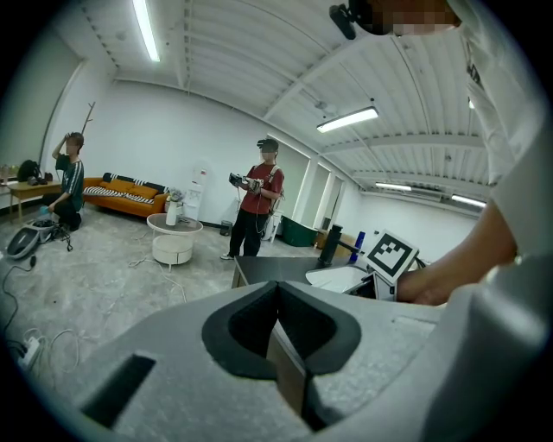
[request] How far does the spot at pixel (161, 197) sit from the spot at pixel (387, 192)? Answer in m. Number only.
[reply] 6.929
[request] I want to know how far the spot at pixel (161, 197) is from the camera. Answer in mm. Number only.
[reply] 1821
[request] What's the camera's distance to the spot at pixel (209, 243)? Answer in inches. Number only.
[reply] 79.1
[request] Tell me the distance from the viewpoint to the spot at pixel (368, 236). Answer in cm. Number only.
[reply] 482.3
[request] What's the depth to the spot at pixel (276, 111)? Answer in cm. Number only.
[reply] 248.0
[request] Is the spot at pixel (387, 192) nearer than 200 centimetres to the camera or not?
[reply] No.
